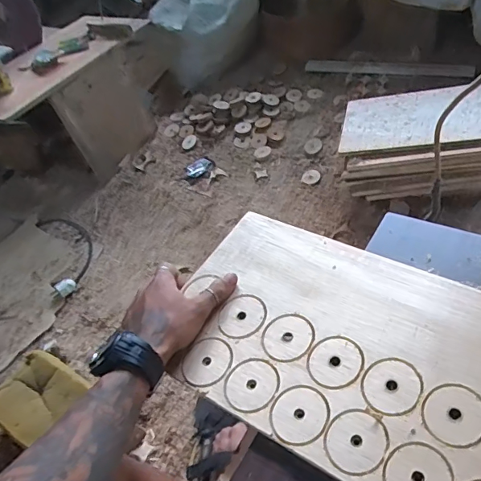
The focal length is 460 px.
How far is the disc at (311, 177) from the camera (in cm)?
129.6
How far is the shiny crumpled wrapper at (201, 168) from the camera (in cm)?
138.8
